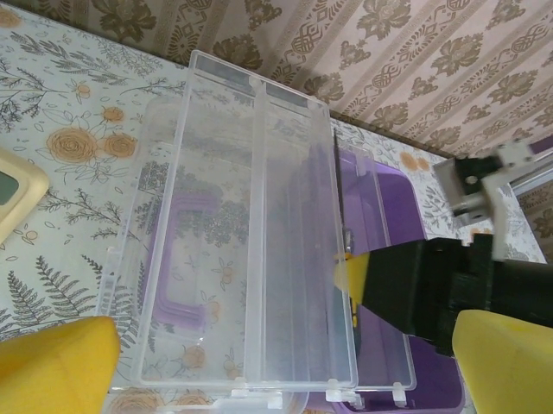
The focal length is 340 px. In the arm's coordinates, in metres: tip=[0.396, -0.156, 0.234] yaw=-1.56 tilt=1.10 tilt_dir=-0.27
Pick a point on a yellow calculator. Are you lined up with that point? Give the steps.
Yellow calculator: at (13, 194)
Where the gripper would land, going straight down: (146, 389)
Gap right in the picture ≈ -0.126 m
Gap up in the picture ≈ 0.122 m
Picture right, in the arm's axes = (cos(yaw), sin(yaw)) = (cos(-1.56), sin(-1.56)) = (0.011, -1.000)
Picture up, in the arm's axes = (-sin(yaw), cos(yaw)) = (1.000, 0.011)
Move = gap right × picture right + gap up × picture up = -0.126 × (0.011, -1.000) + 0.122 × (1.000, 0.011) = (0.121, 0.127) m
New position = tip + move = (0.396, -0.156) + (0.121, 0.127) = (0.517, -0.029) m
Distance to move = √(0.121² + 0.127²) = 0.175 m
Lined up (within 0.02 m)? 0.175 ≥ 0.02, so no
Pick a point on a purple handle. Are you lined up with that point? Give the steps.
Purple handle: at (173, 276)
Where the gripper would land, going straight down: (146, 389)
Gap right in the picture ≈ 0.005 m
Gap up in the picture ≈ 0.090 m
Picture right, in the arm's axes = (cos(yaw), sin(yaw)) = (cos(-1.56), sin(-1.56)) = (0.011, -1.000)
Picture up, in the arm's axes = (-sin(yaw), cos(yaw)) = (1.000, 0.011)
Move = gap right × picture right + gap up × picture up = 0.005 × (0.011, -1.000) + 0.090 × (1.000, 0.011) = (0.090, -0.004) m
New position = tip + move = (0.396, -0.156) + (0.090, -0.004) = (0.486, -0.160) m
Distance to move = √(0.090² + (-0.004)²) = 0.090 m
Lined up (within 0.02 m)? 0.090 ≥ 0.02, so no
